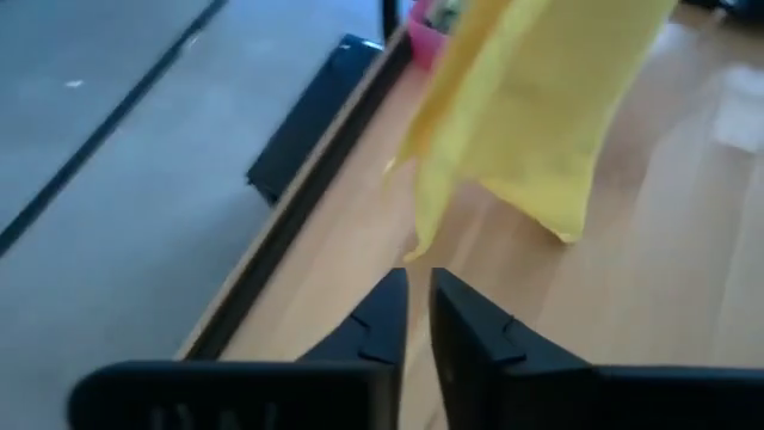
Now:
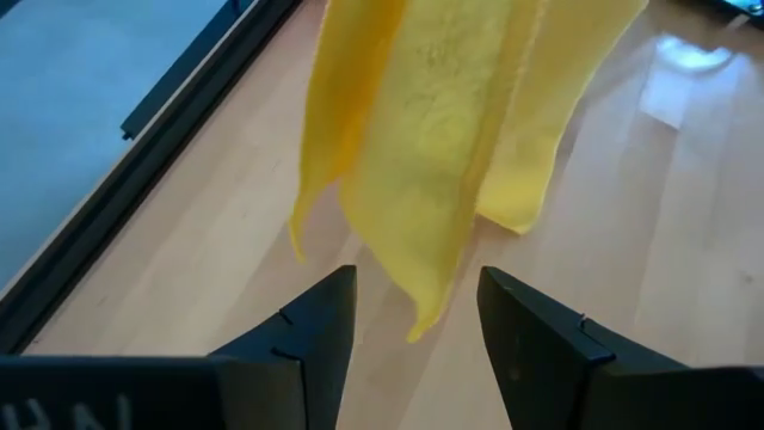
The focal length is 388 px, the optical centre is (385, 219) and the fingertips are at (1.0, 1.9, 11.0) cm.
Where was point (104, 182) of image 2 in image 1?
[267, 234]
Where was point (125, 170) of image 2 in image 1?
[281, 223]
